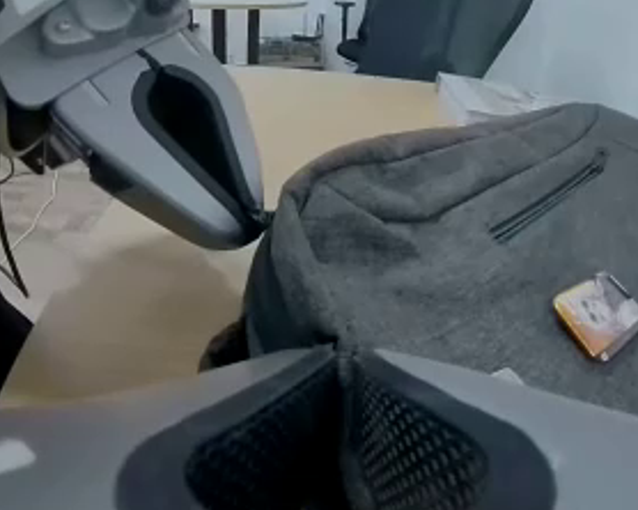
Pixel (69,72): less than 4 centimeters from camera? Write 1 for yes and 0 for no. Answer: 0
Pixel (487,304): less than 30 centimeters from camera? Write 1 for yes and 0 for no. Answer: 1
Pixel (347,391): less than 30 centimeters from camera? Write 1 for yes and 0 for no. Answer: 1
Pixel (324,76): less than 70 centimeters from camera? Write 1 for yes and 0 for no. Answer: 1
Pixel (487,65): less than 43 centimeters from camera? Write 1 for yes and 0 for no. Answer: 0
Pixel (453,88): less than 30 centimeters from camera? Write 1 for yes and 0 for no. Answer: 0
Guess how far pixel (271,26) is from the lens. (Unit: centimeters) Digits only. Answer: 217.0
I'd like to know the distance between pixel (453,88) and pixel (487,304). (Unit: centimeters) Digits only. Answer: 40.0
